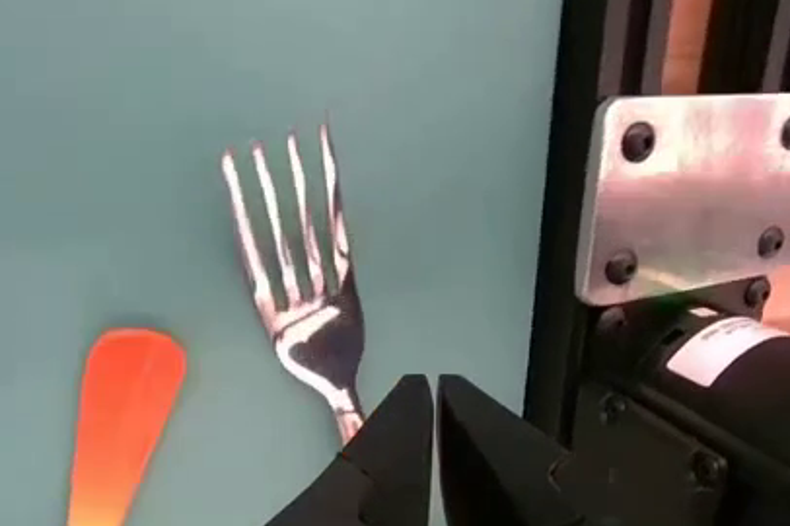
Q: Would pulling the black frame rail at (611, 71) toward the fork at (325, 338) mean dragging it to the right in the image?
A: no
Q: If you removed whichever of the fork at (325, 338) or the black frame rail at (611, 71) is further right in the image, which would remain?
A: the fork
